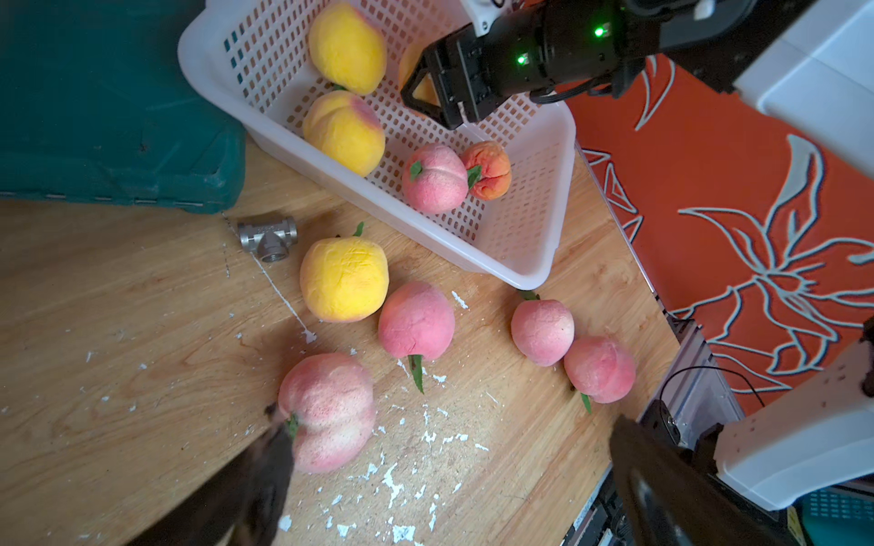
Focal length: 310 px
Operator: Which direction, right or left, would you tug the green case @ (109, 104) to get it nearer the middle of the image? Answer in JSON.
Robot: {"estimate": "right"}
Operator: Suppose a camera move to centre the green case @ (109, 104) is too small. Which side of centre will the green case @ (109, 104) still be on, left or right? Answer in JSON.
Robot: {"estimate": "left"}
